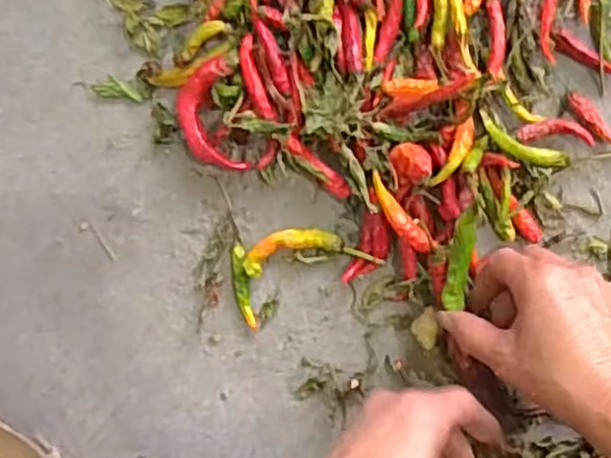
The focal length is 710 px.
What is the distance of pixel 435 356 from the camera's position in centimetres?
47.3

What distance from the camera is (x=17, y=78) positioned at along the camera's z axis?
549 mm

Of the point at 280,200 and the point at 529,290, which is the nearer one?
the point at 529,290

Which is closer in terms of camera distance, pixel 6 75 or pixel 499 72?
pixel 499 72

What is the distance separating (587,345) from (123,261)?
0.333 metres

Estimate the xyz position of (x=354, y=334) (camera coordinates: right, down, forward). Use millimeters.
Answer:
(35, 75, 513)

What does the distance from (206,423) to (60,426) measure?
113mm

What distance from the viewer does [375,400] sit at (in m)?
0.397

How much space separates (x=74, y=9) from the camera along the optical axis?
1.769 ft

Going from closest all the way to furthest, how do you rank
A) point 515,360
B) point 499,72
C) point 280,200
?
point 515,360
point 499,72
point 280,200

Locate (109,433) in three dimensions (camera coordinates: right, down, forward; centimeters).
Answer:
(-14.8, 15.5, 54.8)

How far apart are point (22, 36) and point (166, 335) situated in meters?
0.252

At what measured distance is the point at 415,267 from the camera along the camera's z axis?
490 mm

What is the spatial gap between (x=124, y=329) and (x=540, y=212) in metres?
0.316

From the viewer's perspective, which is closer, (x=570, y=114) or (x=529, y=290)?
(x=529, y=290)

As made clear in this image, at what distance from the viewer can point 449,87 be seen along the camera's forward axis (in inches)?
17.64

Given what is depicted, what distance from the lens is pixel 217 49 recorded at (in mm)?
515

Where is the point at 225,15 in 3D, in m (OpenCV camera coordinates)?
(-0.057, -0.153, 0.508)

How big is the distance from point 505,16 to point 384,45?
0.083 m

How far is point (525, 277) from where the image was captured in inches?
16.08

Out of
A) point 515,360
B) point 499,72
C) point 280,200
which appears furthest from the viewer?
point 280,200

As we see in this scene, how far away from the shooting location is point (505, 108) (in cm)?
48.4

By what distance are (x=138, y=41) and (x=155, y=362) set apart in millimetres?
240
